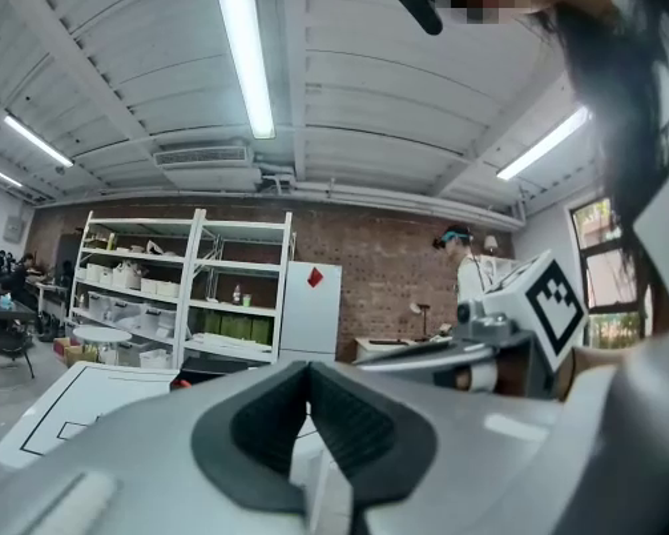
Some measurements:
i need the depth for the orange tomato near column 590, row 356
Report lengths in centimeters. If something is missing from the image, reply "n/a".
n/a
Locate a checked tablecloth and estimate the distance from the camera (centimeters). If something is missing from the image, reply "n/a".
n/a
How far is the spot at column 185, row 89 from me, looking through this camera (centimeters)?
From the viewpoint of this photo, the spot at column 185, row 89 is 118 cm away.
